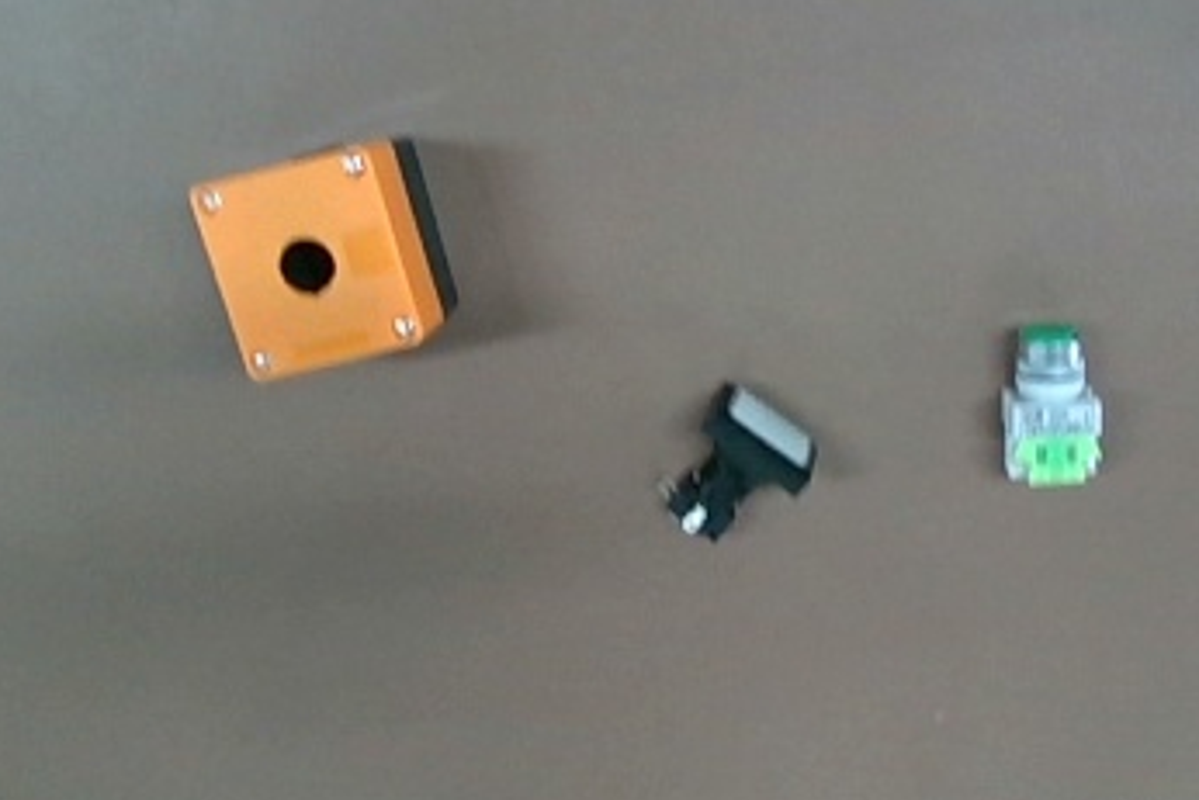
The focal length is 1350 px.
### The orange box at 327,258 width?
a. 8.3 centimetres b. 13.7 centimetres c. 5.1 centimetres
a.

